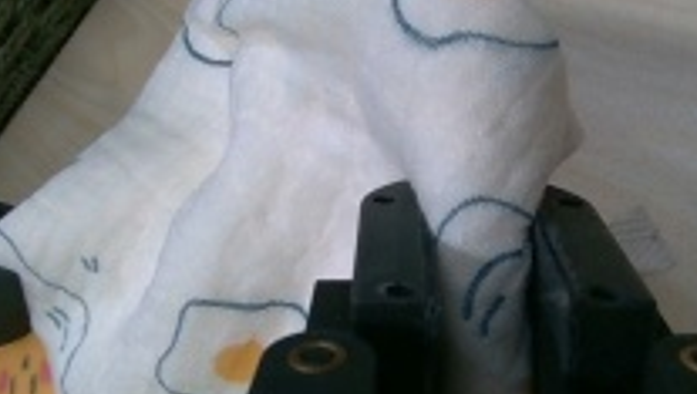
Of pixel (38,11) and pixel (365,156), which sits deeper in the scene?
Pixel (38,11).
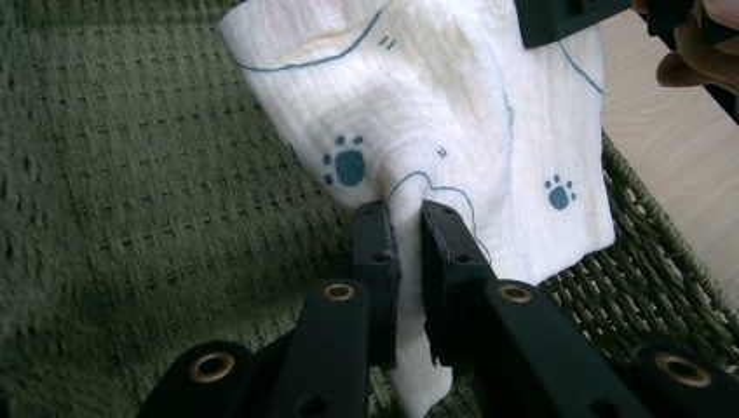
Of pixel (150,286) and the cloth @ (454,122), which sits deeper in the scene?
Pixel (150,286).
